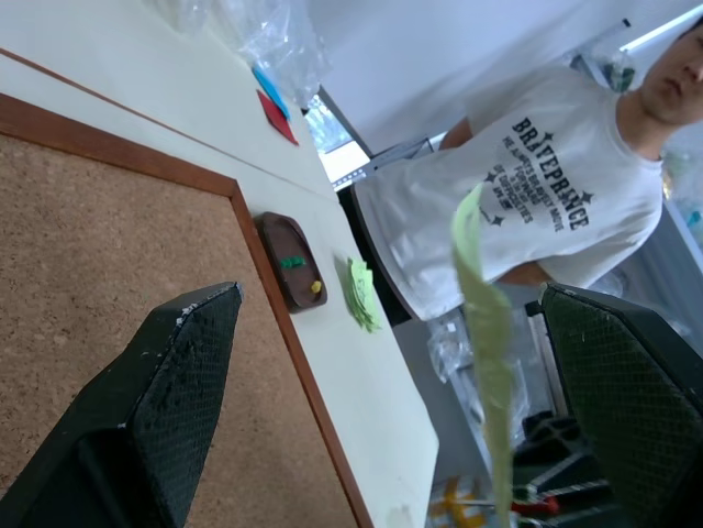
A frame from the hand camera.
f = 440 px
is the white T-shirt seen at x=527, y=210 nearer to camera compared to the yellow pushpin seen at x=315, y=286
no
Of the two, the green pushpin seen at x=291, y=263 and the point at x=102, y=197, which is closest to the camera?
The point at x=102, y=197 is in front.
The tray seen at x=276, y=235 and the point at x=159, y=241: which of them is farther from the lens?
the tray seen at x=276, y=235
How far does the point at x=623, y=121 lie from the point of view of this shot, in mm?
About 827 millimeters from the camera.
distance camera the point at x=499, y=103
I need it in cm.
Roughly 92.4 centimeters.
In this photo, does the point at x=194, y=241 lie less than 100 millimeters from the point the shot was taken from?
no
